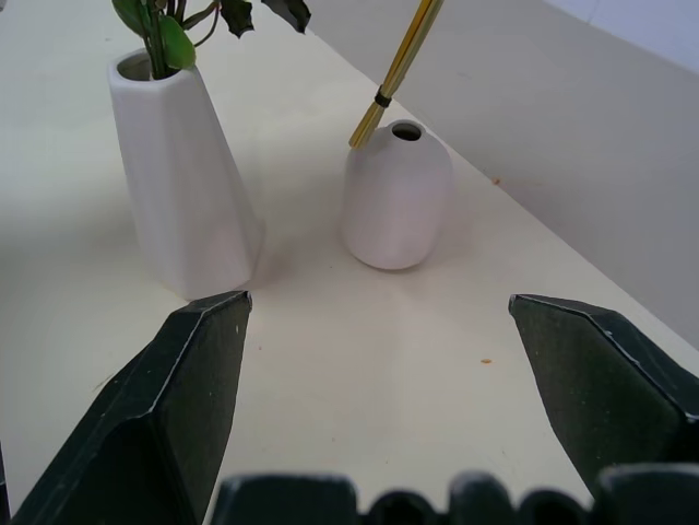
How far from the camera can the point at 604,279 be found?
12.70 inches

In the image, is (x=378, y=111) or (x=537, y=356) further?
(x=378, y=111)

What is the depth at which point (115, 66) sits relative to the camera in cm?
20.5

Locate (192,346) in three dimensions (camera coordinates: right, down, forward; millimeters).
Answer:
(-24, 13, 68)

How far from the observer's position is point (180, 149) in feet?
0.71

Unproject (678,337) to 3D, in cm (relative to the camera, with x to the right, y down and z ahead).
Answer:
(22.6, 5.1, 28.9)

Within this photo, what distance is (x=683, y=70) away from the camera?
0.56m

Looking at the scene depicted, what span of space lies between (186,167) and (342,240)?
5.39 inches

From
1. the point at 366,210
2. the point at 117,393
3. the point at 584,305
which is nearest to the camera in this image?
the point at 117,393

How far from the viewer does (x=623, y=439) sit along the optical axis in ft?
0.22

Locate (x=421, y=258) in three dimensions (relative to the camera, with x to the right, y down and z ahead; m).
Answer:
(0.056, -0.002, 0.317)

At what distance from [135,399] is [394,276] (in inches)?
10.29

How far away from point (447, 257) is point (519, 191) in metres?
0.11

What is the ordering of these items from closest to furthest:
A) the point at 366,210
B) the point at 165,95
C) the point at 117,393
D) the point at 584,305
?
the point at 117,393
the point at 584,305
the point at 165,95
the point at 366,210

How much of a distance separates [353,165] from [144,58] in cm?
13.0

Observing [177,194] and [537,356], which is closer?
[537,356]

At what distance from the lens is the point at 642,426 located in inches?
2.47

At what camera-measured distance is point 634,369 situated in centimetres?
6.4

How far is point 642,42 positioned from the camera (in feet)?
1.82

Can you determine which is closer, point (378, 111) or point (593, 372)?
point (593, 372)

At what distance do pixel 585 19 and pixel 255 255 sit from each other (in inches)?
23.77

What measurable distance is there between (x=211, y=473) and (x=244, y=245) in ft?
0.69

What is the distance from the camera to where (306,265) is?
1.026 feet
